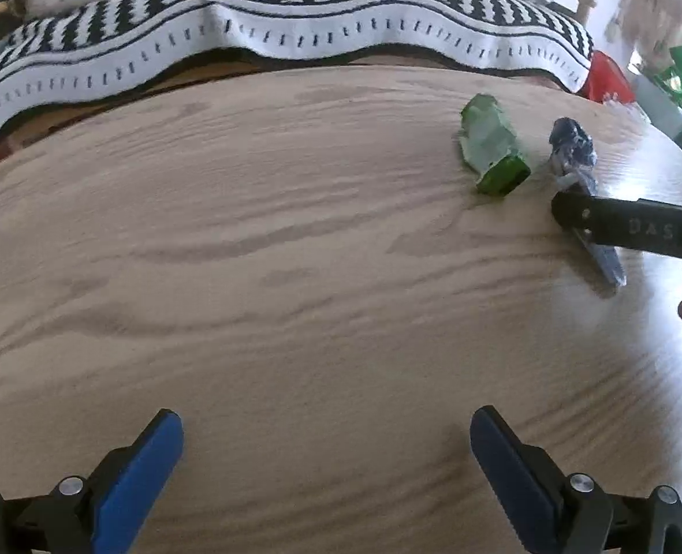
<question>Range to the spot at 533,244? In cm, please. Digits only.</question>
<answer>17.4</answer>
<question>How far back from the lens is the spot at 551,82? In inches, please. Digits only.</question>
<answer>30.9</answer>
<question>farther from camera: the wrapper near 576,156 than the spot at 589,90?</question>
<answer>no</answer>
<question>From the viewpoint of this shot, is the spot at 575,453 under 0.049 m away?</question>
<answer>no</answer>
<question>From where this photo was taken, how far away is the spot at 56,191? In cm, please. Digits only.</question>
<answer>17.7</answer>
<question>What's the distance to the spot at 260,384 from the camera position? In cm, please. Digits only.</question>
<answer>12.2</answer>
